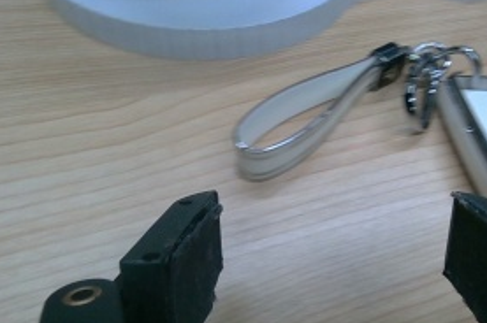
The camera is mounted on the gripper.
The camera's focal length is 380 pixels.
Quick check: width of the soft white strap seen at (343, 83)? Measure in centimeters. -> About 2.4 centimeters
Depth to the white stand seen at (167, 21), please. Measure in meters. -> About 0.161 meters
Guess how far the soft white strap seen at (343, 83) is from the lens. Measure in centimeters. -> About 15.7 centimeters
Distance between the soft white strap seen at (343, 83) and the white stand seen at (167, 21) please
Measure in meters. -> About 0.079 meters
